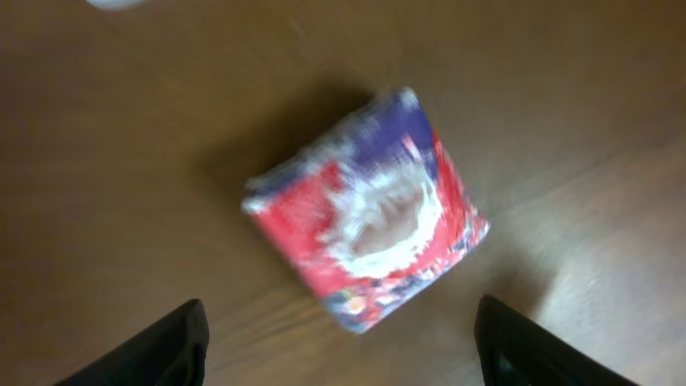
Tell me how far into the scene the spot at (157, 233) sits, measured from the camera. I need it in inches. Roughly 10.0 inches from the viewpoint.
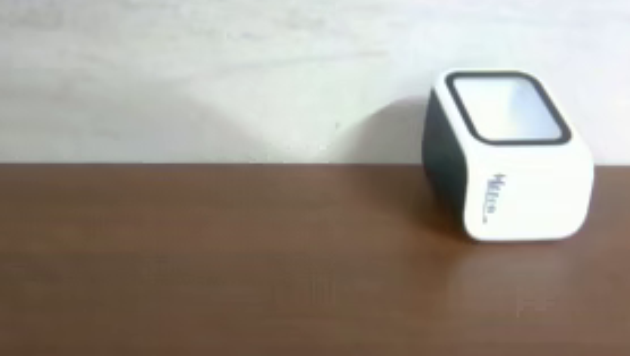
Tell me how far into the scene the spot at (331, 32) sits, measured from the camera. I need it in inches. Roughly 24.0 inches from the viewpoint.
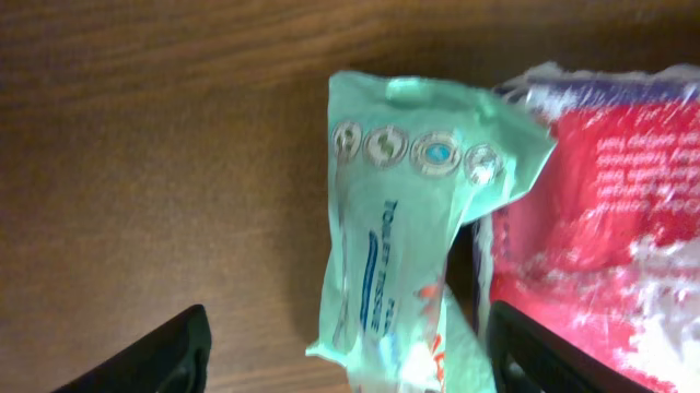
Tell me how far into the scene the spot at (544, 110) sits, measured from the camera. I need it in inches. Roughly 3.7 inches from the viewpoint.
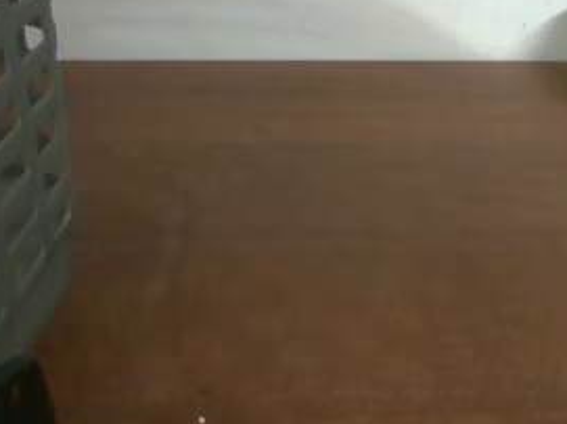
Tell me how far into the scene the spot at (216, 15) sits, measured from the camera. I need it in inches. Roughly 24.3 inches from the viewpoint.
